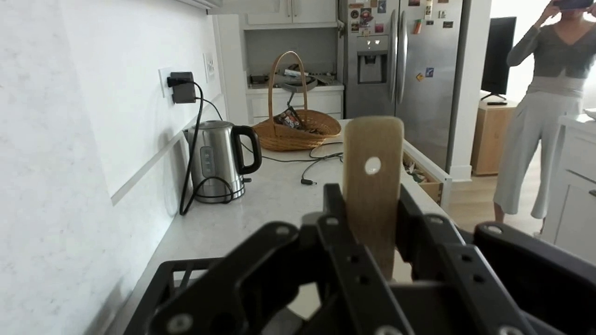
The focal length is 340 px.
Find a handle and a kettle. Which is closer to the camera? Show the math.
Handle: pixel (372, 186), depth ≈ 14.3 cm
Kettle: pixel (216, 161), depth ≈ 83.1 cm
Compare the depths: 14.3 < 83.1
Answer: handle
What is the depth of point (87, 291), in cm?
44.6
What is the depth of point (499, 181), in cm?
210.4
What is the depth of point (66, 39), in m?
0.430
